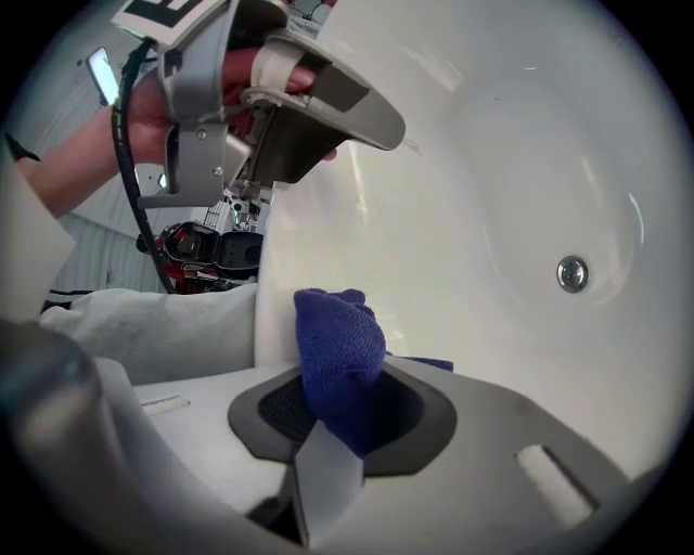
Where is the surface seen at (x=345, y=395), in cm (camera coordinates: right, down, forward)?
(-0.1, 5.7, 7.0)

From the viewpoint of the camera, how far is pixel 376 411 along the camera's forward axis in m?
0.07

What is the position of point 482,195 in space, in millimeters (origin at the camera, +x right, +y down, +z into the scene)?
(350, -211, 328)

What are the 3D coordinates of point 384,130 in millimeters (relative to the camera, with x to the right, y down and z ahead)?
(26, -101, 90)

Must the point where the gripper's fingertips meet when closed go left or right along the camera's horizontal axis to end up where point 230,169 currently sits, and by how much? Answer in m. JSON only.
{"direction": "left", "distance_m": 0.063}

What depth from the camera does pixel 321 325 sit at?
8.1 cm

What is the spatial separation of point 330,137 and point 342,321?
131 millimetres

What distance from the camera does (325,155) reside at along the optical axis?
0.12 meters

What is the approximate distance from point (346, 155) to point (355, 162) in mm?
18

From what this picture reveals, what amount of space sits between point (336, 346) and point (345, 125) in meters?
0.13

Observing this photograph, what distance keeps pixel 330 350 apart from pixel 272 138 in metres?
0.14

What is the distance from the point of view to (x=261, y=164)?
0.11 m

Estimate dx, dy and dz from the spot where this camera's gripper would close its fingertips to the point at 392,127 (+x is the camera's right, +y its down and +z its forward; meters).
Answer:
(0.038, -0.157, -0.019)

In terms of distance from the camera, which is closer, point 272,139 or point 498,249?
point 272,139

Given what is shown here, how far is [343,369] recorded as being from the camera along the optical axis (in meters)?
0.07

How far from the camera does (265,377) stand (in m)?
0.07

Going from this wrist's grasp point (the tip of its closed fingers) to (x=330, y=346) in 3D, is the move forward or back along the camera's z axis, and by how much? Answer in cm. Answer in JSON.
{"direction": "back", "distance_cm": 3.5}

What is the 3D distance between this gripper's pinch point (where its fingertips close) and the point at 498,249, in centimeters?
45.6

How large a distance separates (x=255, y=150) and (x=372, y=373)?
6.54 inches

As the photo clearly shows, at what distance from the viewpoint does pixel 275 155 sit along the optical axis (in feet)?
0.35

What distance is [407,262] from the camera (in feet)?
0.78

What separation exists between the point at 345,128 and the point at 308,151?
0.04 metres

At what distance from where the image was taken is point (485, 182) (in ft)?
1.05
